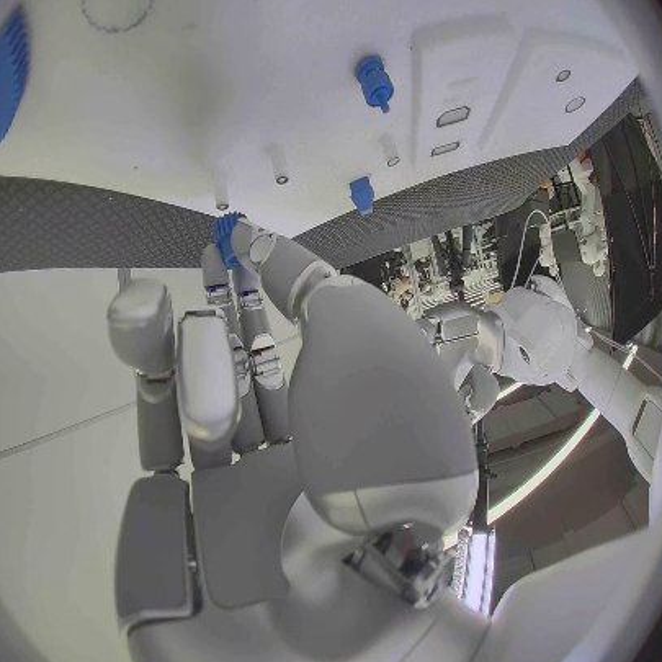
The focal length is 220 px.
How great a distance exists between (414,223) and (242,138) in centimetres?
37.0

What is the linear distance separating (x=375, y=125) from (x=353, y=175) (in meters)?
0.059

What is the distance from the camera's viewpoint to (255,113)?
3.30 inches

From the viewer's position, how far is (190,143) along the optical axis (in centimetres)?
8.2

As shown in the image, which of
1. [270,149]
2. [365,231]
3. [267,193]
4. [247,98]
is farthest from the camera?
[365,231]

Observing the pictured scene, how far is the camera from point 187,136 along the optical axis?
77 millimetres

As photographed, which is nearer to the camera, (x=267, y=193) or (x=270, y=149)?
(x=270, y=149)

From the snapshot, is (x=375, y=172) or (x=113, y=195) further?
(x=375, y=172)

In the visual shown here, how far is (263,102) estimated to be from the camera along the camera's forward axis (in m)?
0.079

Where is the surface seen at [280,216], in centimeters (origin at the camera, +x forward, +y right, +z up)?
(21.3, -5.2, 9.5)

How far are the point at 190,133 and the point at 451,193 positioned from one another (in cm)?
34.5

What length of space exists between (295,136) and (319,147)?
22mm

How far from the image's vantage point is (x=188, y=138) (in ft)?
0.257

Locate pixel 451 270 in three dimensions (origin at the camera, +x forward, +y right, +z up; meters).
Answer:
(0.688, 0.416, 0.158)

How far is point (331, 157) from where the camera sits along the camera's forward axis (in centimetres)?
14.1

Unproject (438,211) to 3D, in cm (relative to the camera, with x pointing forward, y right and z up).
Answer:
(35.7, 20.1, 17.0)

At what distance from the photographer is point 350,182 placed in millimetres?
186

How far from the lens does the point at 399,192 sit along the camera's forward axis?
24.4 centimetres

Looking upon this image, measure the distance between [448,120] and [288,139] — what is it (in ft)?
0.360

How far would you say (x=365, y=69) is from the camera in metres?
0.073

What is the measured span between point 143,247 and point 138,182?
0.129 m

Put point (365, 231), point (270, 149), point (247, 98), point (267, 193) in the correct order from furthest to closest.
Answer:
point (365, 231) → point (267, 193) → point (270, 149) → point (247, 98)
